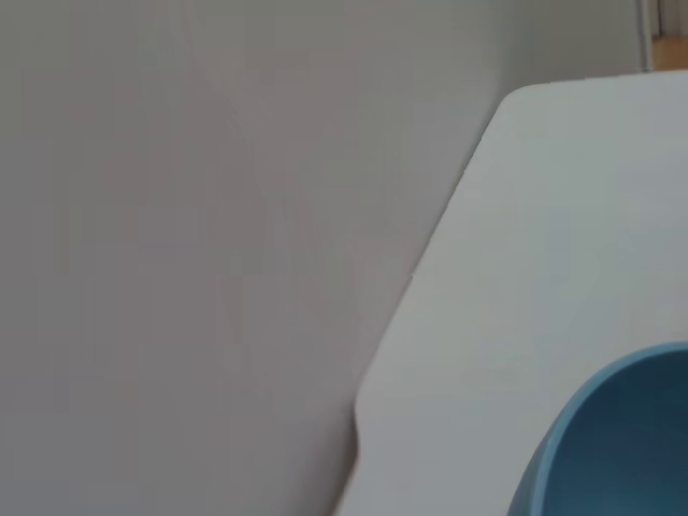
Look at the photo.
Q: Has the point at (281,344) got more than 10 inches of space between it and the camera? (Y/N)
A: Y
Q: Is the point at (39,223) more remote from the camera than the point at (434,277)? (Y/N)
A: N
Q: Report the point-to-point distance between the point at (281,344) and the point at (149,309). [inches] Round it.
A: 4 inches
